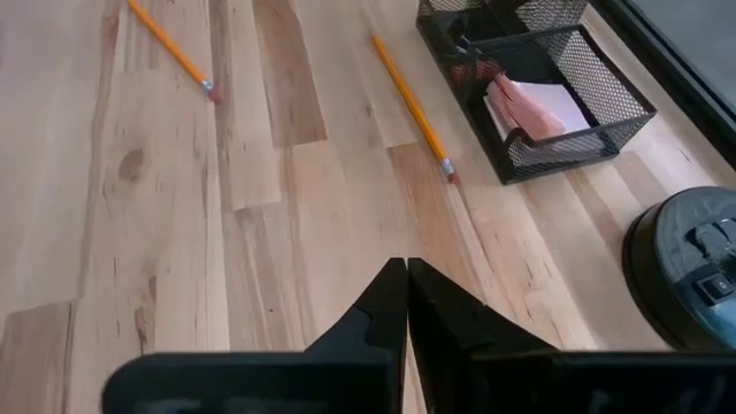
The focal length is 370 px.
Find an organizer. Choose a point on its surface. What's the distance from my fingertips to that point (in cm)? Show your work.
Where the fingertips would meet: pixel (411, 271), depth ≈ 10.9 cm
Organizer: pixel (553, 56), depth ≈ 32.8 cm
Forward = object depth - fingertip depth = 32.8 - 10.9 = 21.9 cm
Right of the fingertips ≈ 14.8 cm
Down from the fingertips ≈ -15.2 cm
Straight-line distance = √(forward² + right² + down²) = √(21.9² + 14.8² + (-15.2)²) = 30.5 cm
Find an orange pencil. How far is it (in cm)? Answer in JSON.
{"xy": [156, 30], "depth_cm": 35.8}
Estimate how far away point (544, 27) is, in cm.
31.0
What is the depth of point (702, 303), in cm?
21.6
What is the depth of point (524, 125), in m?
0.282
